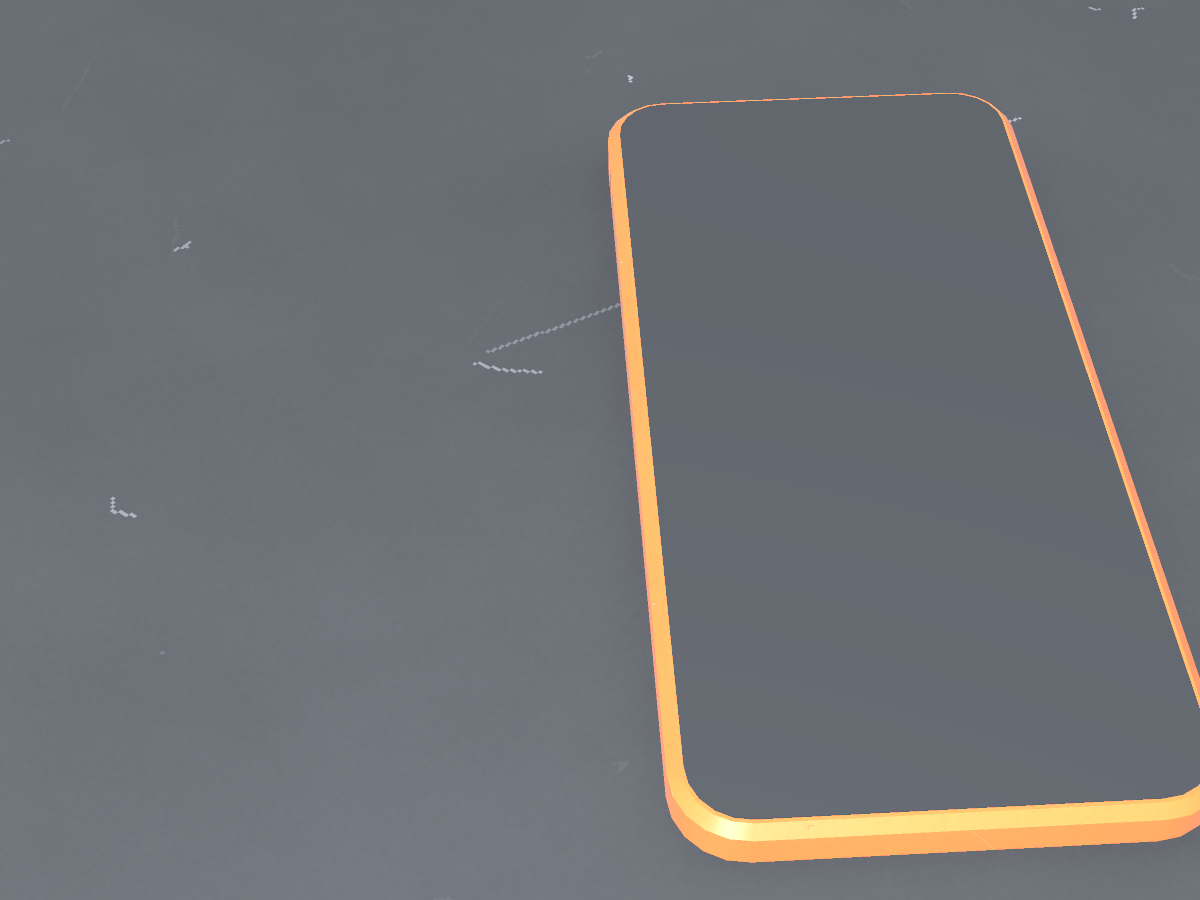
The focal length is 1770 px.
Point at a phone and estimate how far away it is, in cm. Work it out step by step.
Pixel: (883, 494)
Opposite edges: (638, 497), (1122, 452)
Span in the image = √((1122 − 638)² + (497 − 452)²) = 486 px
True span ≈ 6.8 cm
Depth = focal length × true span ÷ span in the image = 1770 × 6.8 ÷ 486 = 24.8 cm
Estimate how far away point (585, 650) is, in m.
0.233
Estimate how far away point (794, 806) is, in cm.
20.8
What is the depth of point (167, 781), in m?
0.220
